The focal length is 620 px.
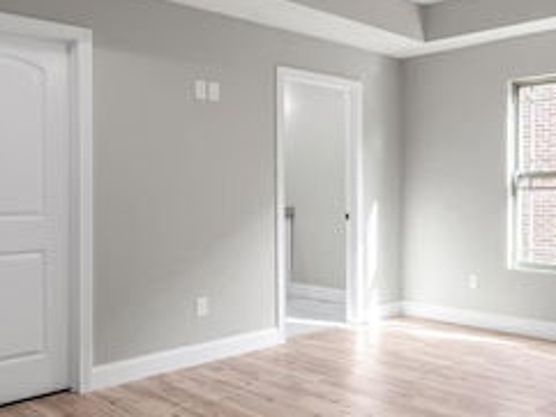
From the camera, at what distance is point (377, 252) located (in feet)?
18.7

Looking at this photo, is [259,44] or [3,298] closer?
[3,298]

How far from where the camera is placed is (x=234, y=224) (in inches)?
186

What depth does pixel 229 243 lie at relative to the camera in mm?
4705

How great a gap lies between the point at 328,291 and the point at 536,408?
394 centimetres

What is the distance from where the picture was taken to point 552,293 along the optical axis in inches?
182

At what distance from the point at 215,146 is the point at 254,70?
0.68 meters

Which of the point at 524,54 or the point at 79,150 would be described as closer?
the point at 79,150

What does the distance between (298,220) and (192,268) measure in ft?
10.0

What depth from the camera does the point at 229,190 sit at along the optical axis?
470 cm

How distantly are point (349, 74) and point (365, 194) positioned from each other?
108 centimetres

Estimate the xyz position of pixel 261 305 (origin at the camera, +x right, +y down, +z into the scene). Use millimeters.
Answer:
(-75, 740, 4892)

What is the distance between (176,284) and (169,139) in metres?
0.98

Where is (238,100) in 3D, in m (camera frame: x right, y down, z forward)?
(-0.24, -0.80, 4.73)

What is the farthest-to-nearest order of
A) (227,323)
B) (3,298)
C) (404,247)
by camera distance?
(404,247), (227,323), (3,298)

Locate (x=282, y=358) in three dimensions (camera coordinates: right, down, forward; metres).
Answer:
(0.07, 1.08, 4.59)

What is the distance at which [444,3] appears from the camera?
5.04m

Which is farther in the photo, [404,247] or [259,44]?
[404,247]

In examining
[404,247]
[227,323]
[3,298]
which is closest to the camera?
[3,298]

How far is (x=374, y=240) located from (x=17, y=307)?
2.90 meters

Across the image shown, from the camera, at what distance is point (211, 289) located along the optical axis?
4619mm

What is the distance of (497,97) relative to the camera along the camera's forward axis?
504cm

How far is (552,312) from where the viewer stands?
15.2 feet
